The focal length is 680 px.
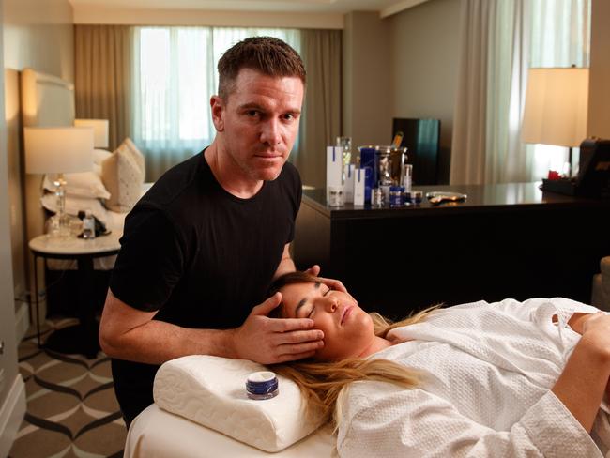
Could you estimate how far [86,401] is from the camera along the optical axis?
3.23 m

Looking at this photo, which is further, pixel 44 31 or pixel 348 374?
pixel 44 31

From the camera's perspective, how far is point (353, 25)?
7953mm

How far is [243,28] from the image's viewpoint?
818 cm

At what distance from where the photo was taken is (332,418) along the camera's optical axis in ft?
4.66

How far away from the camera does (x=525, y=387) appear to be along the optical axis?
134cm

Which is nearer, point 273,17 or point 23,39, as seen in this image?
point 23,39

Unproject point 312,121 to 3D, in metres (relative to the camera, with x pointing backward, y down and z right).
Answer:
(-8.41, -1.34, 0.10)

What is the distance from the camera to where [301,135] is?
8445 mm

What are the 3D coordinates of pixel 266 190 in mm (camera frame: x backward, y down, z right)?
(-1767, -99, -99)

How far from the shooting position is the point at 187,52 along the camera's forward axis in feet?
26.8

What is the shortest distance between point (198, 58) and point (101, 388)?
5590 millimetres

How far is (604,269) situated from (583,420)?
1.59m

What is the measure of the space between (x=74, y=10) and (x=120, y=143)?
1.56 m

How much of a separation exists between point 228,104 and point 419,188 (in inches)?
78.2

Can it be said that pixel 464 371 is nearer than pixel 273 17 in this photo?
Yes

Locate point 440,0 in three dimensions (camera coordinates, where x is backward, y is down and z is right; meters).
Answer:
(-6.61, -2.23, 1.32)

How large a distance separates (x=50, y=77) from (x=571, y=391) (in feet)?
15.5

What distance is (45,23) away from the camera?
554 centimetres

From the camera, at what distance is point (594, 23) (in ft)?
11.7

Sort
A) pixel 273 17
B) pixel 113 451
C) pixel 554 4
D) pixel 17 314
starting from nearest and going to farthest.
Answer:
1. pixel 113 451
2. pixel 17 314
3. pixel 554 4
4. pixel 273 17

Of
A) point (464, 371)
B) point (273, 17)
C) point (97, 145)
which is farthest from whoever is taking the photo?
point (273, 17)

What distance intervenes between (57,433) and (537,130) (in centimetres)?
302
